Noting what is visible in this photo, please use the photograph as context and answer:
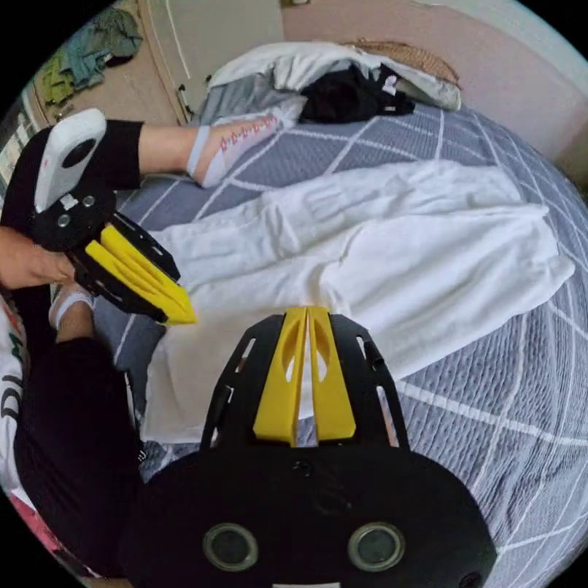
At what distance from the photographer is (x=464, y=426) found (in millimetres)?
158

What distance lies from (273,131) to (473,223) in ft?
1.626

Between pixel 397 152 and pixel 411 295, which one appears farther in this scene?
pixel 397 152

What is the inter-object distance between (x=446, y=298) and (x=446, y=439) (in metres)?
0.181

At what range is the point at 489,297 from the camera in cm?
20.7

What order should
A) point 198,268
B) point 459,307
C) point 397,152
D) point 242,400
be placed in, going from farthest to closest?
1. point 397,152
2. point 198,268
3. point 459,307
4. point 242,400

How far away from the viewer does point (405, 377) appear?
19.9cm

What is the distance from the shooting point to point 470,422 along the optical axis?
158 millimetres

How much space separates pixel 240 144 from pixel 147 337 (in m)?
0.438

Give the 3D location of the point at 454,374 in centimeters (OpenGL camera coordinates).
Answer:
(19.5, -9.6, -18.6)

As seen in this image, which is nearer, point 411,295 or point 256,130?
point 411,295

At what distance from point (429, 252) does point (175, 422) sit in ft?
1.336

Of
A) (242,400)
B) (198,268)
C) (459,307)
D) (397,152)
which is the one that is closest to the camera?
(242,400)

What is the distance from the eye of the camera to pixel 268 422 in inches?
2.34

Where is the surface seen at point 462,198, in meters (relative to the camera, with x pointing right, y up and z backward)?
(0.302, 0.185, -0.272)

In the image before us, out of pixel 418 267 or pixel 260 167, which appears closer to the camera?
pixel 418 267

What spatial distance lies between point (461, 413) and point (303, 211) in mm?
354

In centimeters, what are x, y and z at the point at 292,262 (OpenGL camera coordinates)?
(-0.2, 3.9, -25.6)

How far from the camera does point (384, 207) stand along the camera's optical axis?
281 millimetres

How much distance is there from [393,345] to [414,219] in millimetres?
193

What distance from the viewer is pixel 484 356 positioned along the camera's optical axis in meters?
0.183

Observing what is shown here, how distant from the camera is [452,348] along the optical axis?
7.77 inches

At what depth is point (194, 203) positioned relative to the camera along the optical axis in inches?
15.15
